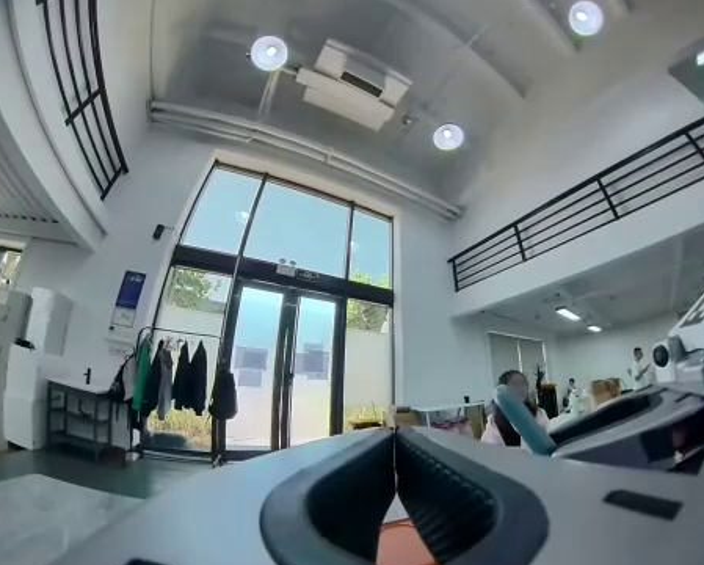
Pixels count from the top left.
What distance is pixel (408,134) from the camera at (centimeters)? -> 443.3 centimeters
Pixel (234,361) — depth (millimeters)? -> 2875 millimeters
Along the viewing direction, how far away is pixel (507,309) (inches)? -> 165.2 inches
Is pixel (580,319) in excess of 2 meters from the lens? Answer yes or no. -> yes
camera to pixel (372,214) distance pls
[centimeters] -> 463.8 centimeters
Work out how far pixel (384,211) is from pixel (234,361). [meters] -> 3.687 meters
